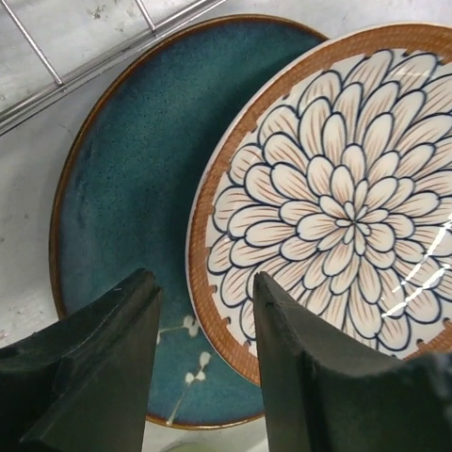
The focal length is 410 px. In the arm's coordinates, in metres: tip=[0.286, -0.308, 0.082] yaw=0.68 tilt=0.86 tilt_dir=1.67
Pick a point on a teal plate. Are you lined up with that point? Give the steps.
Teal plate: at (162, 115)
Going straight down, the gripper lands at: (146, 246)
Offset right in the image ≈ 0.006 m
Offset up in the image ≈ 0.060 m
Image right, in the arm's axes = (cos(yaw), sin(yaw)) = (cos(0.68), sin(0.68)) = (0.778, 0.629)
Image up, in the arm's axes = (-sin(yaw), cos(yaw)) = (-0.629, 0.778)
Move = offset right * image right + offset up * image up = 0.006 * (0.778, 0.629) + 0.060 * (-0.629, 0.778) = (-0.033, 0.050) m
New position = tip + move = (0.286, -0.308) + (-0.033, 0.050) = (0.253, -0.258) m
Distance to move = sqrt((-0.033)^2 + 0.050^2) = 0.060 m
Lined up (within 0.02 m)? 0.060 >= 0.02, so no
